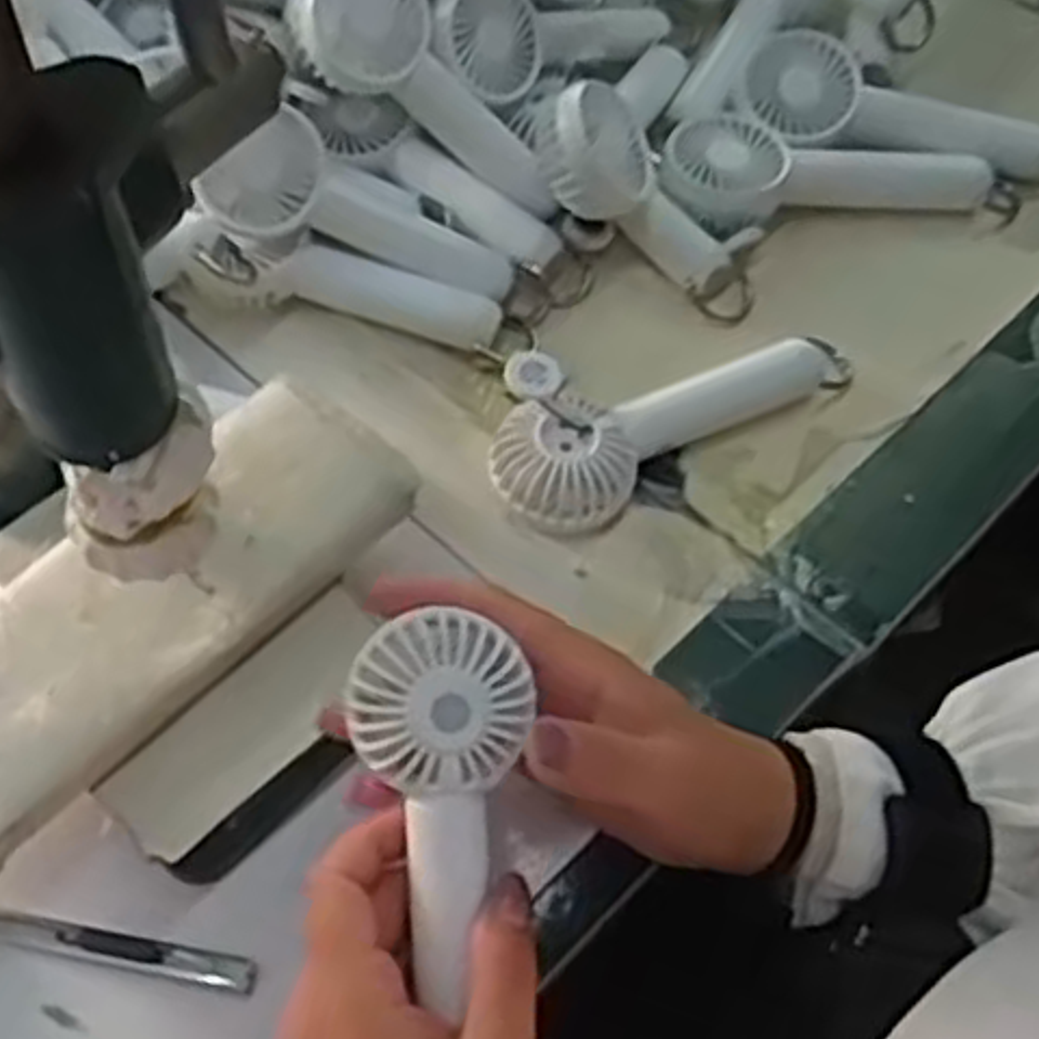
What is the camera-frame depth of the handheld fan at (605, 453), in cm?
54.9
